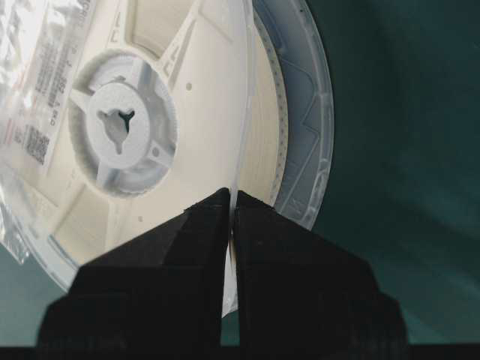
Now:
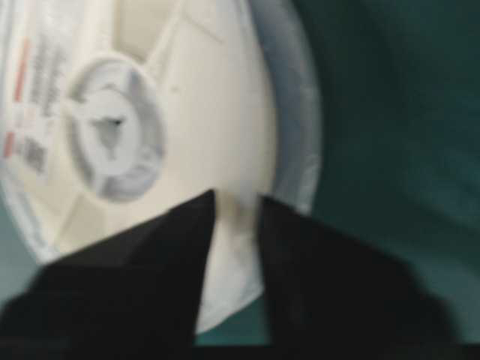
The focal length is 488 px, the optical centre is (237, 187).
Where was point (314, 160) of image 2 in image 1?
moved
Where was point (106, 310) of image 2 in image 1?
on the gripper
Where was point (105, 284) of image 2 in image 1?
on the gripper
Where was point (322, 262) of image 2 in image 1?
on the gripper
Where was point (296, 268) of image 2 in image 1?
on the gripper
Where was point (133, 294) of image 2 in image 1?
on the gripper
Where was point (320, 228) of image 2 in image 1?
on the gripper
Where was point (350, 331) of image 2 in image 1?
on the gripper
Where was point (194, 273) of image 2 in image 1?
on the gripper
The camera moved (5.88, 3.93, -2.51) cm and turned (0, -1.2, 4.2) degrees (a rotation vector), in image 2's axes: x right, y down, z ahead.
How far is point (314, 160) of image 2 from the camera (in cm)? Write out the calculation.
In image 1: it moved, so can't triangulate
Depth ≈ 16.4 cm
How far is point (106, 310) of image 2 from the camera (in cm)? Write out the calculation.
In image 1: it moves with the camera, so can't triangulate
Depth ≈ 8.0 cm
